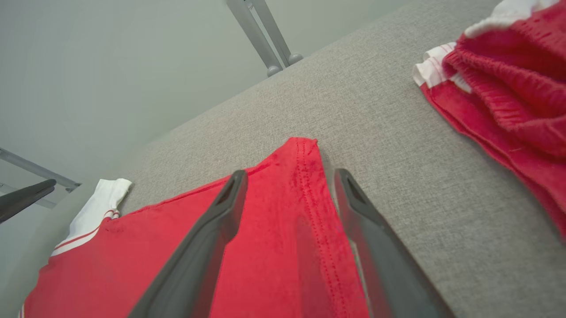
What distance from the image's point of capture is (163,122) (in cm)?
71.7

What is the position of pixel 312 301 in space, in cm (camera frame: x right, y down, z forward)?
(1.6, 8.1, 12.1)

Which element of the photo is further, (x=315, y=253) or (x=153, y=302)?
(x=315, y=253)

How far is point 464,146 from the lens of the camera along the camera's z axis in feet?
0.442

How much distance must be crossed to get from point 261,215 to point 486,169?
0.145 metres

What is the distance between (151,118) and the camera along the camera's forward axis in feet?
2.307

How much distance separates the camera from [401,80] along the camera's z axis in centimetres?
18.9

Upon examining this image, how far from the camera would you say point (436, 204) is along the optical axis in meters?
0.125

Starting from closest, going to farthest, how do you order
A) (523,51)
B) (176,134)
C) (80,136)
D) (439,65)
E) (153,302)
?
(153,302)
(523,51)
(439,65)
(176,134)
(80,136)

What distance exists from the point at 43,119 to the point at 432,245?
1.028 meters

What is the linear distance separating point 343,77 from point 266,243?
18.1 cm

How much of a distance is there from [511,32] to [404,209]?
0.109 meters

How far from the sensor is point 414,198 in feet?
0.432

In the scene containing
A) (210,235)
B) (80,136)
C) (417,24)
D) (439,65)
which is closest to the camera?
(210,235)

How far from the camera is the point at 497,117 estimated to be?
111mm

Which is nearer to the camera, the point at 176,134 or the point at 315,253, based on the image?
the point at 315,253

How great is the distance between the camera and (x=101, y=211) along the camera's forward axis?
0.292 meters

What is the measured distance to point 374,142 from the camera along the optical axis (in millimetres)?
166

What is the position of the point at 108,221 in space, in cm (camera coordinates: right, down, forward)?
(-21.8, 8.0, 26.6)

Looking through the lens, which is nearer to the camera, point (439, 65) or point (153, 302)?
point (153, 302)

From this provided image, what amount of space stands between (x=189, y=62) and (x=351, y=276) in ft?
2.081

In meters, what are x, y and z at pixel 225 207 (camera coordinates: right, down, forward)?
(-0.022, 0.019, 0.082)

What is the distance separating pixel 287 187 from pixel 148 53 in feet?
1.972
